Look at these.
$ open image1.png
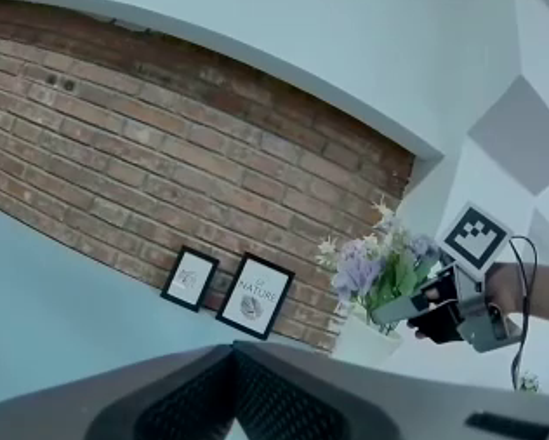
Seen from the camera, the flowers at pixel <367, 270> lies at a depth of 33.3 cm.
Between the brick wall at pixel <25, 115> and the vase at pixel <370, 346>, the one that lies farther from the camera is the brick wall.
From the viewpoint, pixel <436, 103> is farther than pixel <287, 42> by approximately 10.5 cm.
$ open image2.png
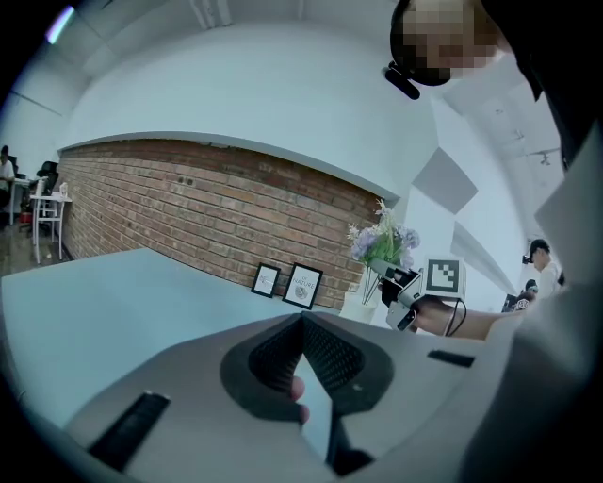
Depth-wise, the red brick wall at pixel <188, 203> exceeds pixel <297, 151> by 9.5 cm.
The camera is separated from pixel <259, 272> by 68.4 cm.
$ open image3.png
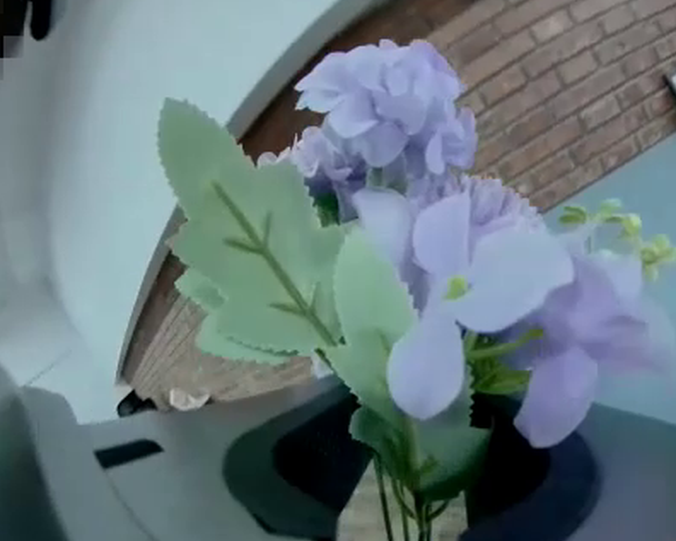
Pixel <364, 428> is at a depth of 7.7 cm.
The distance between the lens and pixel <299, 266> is 7.7 cm.
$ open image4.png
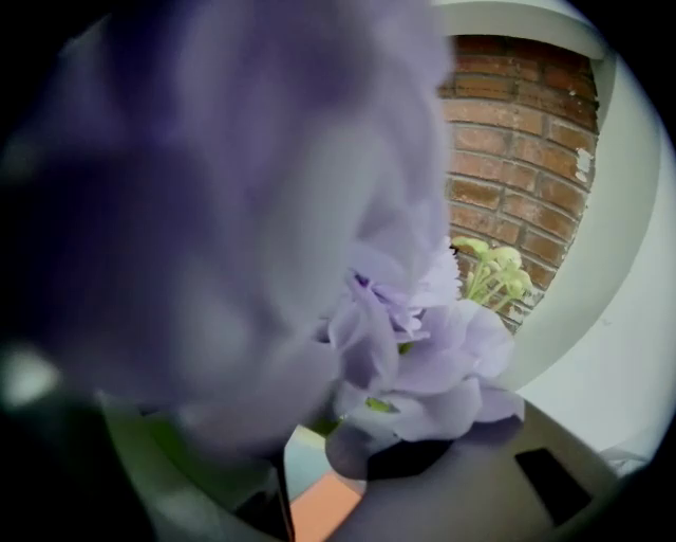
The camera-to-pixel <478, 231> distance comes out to 29.1 cm.
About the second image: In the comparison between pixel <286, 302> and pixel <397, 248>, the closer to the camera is pixel <397, 248>.
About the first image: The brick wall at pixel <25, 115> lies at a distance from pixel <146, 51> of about 43.2 cm.
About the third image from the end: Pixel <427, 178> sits 50.4 cm from the camera.
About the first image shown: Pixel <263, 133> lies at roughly 71.5 cm from the camera.
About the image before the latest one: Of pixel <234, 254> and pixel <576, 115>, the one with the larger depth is pixel <576, 115>.
